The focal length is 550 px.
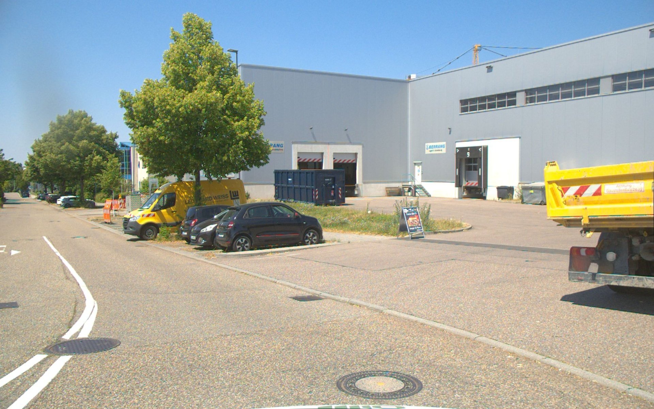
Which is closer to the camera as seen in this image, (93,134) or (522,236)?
(522,236)

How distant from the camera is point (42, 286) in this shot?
10903mm

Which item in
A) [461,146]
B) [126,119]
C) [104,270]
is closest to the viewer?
[104,270]

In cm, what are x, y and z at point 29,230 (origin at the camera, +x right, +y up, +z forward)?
(-1834, -171, 3326)

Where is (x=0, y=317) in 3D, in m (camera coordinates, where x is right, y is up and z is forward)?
(-4.67, -1.56, 7.74)

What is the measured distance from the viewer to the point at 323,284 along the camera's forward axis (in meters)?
10.9

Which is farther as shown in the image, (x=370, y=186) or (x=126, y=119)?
(x=370, y=186)

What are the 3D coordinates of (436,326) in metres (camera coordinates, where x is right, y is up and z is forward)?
(1.36, -1.56, 7.19)

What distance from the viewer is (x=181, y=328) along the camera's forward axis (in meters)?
7.07

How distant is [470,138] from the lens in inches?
1942

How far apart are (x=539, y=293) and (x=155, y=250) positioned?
15.6 m

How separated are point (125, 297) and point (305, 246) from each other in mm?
8315

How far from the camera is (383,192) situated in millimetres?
55726

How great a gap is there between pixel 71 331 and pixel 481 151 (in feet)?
144

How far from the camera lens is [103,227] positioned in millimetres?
36275

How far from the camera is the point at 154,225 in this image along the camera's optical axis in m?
25.8

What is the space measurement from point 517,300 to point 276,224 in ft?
36.1

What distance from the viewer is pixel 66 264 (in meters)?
15.4

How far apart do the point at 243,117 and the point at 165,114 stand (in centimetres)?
443

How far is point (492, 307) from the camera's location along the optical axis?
782 centimetres

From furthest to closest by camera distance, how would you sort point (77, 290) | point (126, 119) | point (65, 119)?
point (65, 119) > point (126, 119) > point (77, 290)

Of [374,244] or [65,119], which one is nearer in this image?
[374,244]

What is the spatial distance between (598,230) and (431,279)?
365 centimetres
